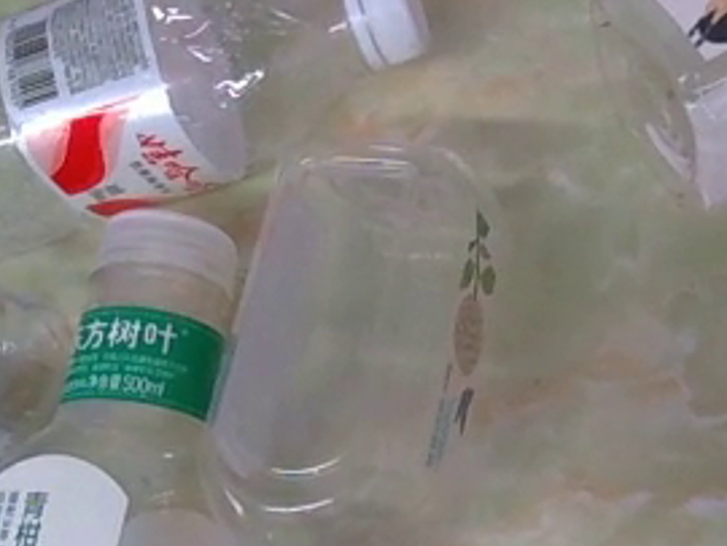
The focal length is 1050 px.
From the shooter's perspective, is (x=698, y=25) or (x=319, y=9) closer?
(x=698, y=25)

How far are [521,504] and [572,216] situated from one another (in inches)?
3.48

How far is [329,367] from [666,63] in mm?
110

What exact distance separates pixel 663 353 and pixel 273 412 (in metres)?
0.109

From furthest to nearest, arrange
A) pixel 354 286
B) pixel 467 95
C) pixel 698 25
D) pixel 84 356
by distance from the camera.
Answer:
pixel 467 95, pixel 84 356, pixel 354 286, pixel 698 25

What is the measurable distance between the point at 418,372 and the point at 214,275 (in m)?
0.076

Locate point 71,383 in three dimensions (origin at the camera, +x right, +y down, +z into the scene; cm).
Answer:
(-7.9, 3.1, 29.7)

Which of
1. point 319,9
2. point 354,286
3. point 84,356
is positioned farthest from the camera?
point 319,9

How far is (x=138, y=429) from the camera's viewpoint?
283 mm

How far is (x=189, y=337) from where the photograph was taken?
0.299 m

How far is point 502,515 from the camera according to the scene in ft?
0.937

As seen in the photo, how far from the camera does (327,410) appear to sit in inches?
10.36

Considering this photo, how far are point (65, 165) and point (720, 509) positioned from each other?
21.5cm

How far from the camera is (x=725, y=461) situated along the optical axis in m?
0.269

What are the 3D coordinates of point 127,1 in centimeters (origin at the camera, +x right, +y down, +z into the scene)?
(-6.7, -7.9, 32.4)

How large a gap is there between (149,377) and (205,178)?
0.080 meters

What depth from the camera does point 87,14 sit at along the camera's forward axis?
0.327 metres

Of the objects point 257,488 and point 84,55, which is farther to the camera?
point 84,55

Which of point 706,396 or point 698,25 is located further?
point 706,396

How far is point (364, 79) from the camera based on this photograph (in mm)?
362

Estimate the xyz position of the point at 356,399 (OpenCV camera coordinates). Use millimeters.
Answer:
(-1, 32, 263)

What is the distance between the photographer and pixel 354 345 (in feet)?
0.879

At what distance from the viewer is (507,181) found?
1.072ft
